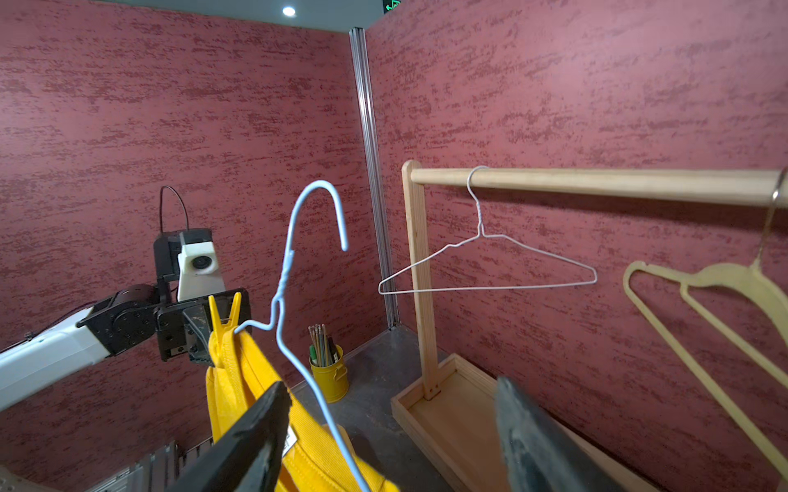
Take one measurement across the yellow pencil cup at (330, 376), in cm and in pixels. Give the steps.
Actual size ≈ 8.6 cm
Opposite edges: (317, 383), (346, 368)
Size in the image = sqrt((346 - 317)^2 + (383 - 368)^2) = 33 px
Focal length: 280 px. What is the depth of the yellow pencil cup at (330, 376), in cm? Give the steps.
Distance from the camera = focal length * actual size / size in the image = 280 * 8.6 / 33 = 73.0 cm
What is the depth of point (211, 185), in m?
0.677
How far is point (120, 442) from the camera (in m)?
0.653
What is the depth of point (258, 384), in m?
0.228
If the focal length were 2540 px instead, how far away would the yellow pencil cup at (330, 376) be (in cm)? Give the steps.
Distance from the camera = focal length * actual size / size in the image = 2540 * 8.6 / 33 = 661.9 cm
